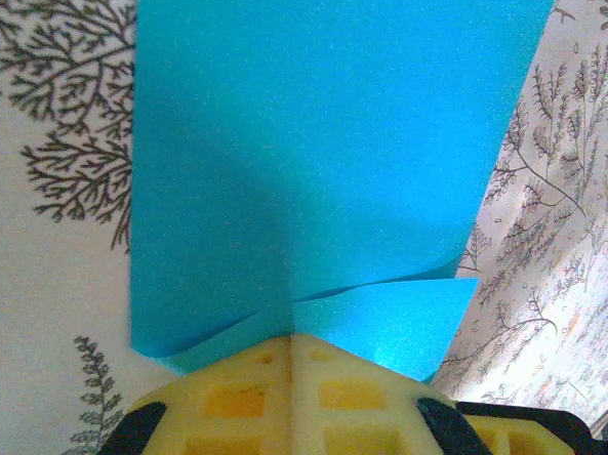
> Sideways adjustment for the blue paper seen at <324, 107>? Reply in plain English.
Laterally, the blue paper seen at <324, 107> lies away from the gripper tips by 0.2 in to the right.
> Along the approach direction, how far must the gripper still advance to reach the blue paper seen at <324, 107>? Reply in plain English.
The remaining forward travel before the fingers are even with the blue paper seen at <324, 107> is 0.3 in.
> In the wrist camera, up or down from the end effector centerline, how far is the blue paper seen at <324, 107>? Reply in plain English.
Viewed through the wrist-mounted camera, the blue paper seen at <324, 107> is displaced vertically from the gripper's boresight by 2.2 in up.
